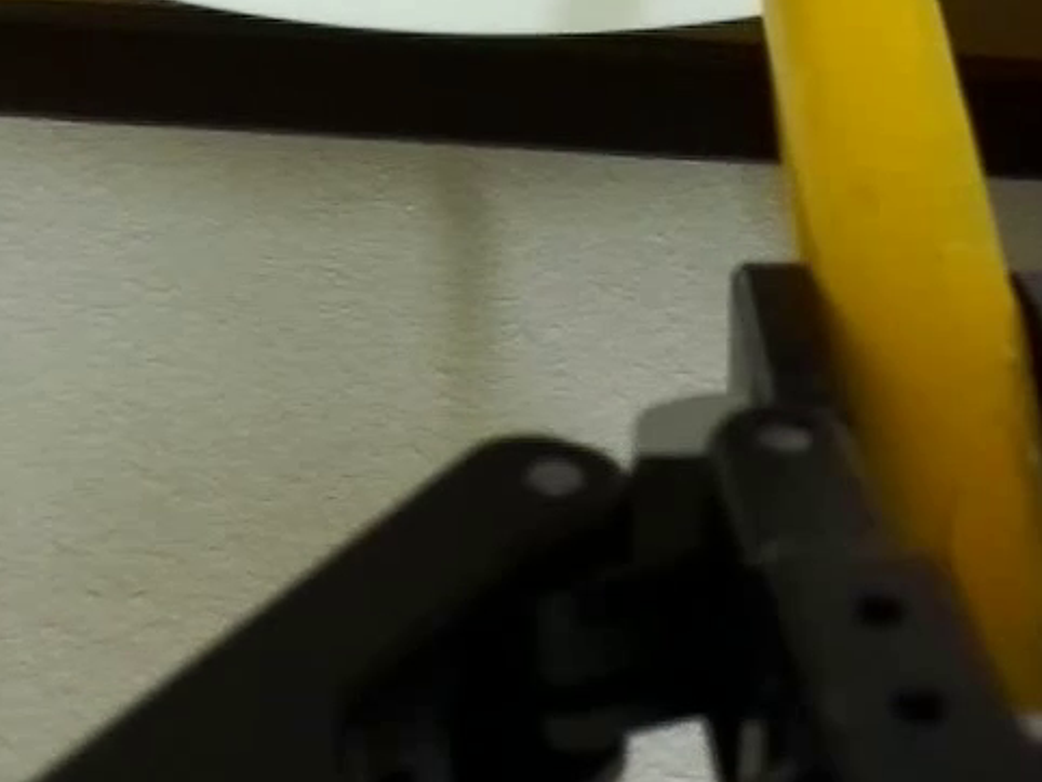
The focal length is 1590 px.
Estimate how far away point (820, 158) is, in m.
0.164
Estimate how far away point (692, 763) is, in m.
0.592
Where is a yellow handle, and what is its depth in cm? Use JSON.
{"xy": [893, 219], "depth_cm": 15.6}
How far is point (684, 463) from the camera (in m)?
0.133
